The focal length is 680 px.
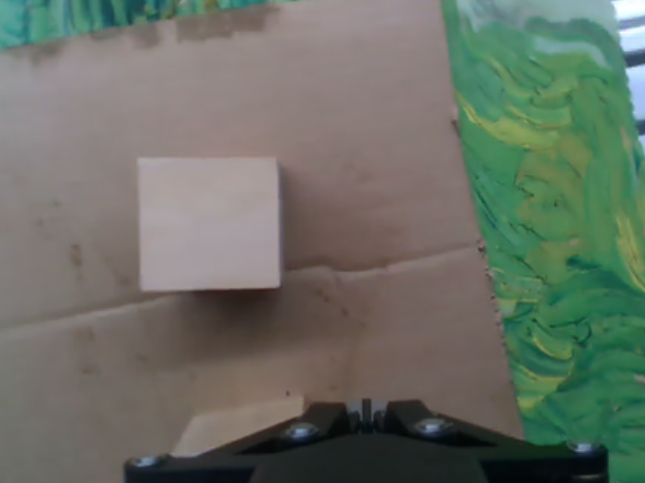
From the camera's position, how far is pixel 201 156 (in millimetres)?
366

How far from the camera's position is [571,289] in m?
0.37

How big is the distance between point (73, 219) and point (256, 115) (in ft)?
0.36

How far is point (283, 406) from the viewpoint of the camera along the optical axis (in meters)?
0.37

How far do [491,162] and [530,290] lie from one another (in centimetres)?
7.4

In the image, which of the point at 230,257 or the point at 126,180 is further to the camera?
the point at 126,180

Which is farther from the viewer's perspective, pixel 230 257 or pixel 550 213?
pixel 550 213

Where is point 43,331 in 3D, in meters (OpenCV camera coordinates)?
(-0.147, 0.047, 0.377)

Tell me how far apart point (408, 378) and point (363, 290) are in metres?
0.05

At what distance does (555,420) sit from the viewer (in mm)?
374

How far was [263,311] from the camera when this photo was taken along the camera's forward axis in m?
0.37

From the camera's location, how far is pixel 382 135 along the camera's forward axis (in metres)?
0.36

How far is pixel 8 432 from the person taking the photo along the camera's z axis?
0.38 m

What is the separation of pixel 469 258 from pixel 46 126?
0.769 ft

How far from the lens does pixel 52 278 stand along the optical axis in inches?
14.72

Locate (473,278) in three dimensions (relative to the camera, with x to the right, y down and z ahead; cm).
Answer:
(8.3, 2.0, 36.8)

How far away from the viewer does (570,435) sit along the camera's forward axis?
0.37m

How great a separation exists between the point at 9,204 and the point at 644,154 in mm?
342

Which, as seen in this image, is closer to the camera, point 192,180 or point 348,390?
point 192,180

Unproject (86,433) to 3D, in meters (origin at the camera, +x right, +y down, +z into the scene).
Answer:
(-0.125, 0.102, 0.379)

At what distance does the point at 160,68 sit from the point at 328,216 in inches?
4.61
